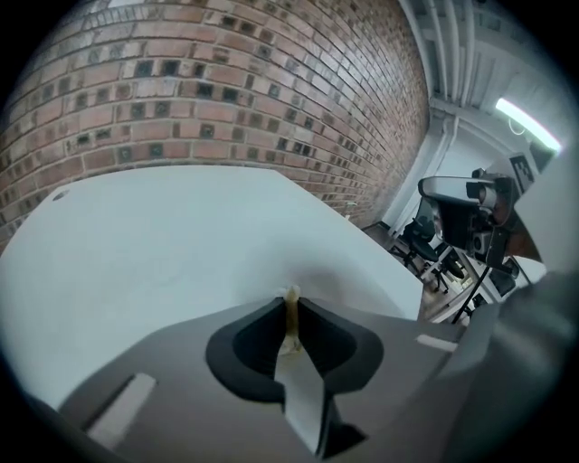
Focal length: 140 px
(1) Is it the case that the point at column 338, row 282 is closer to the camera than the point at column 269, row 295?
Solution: Nope.
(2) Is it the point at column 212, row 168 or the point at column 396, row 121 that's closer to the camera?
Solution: point at column 212, row 168
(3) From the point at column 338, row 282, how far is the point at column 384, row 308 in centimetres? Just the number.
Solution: 7.4
